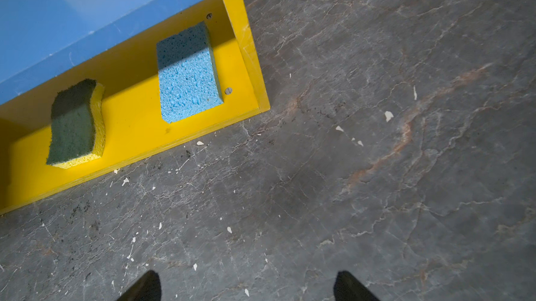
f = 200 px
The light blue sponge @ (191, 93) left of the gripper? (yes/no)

Yes

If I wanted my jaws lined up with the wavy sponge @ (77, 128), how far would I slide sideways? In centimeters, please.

22.7 cm to the left

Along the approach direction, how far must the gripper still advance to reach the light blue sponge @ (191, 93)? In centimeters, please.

19.3 cm

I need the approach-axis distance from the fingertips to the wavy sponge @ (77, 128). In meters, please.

0.193 m

